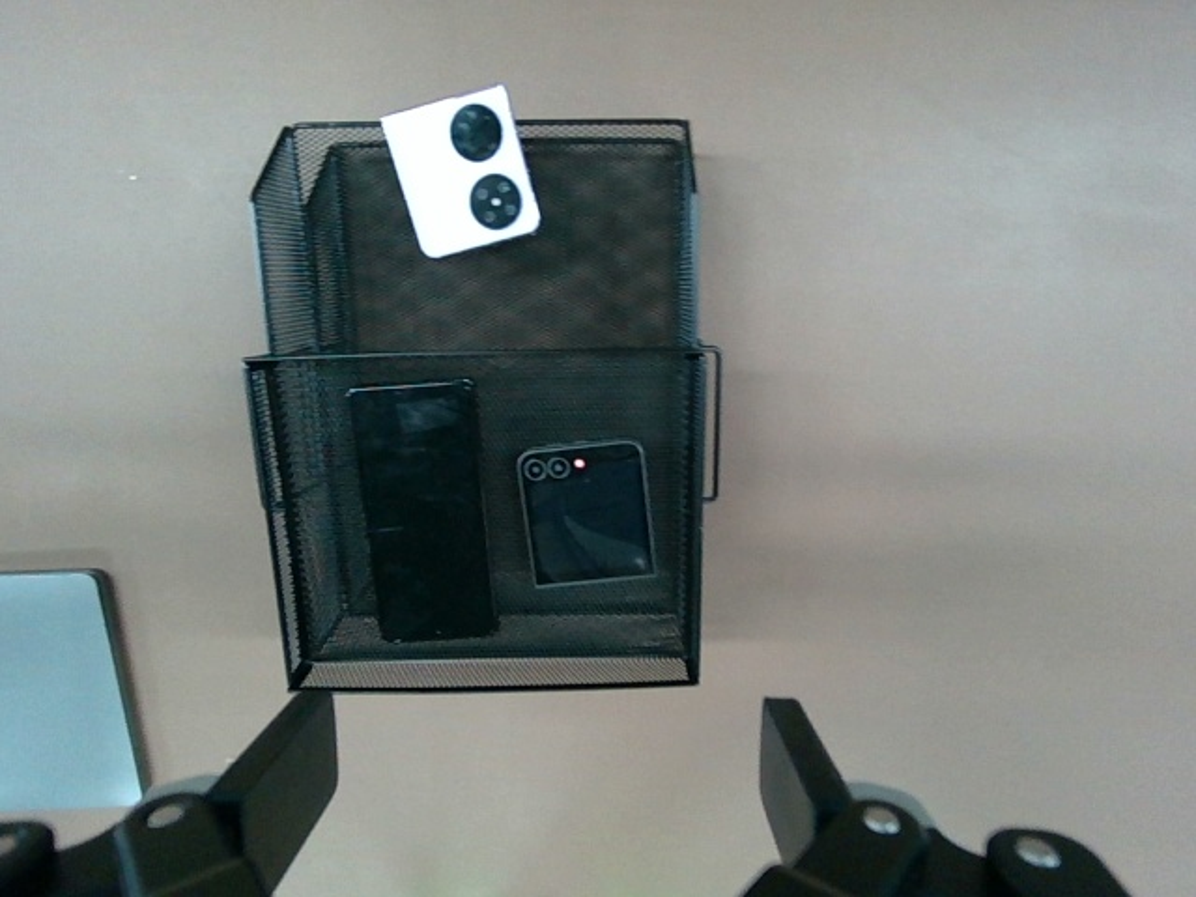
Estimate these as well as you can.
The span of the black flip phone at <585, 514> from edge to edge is sixty-seven millimetres.
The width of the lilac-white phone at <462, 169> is seventy-three millimetres.
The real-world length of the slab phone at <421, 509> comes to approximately one hundred fifty-three millimetres.
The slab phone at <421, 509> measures sixty-seven millimetres across.
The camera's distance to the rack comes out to four hundred thirteen millimetres.
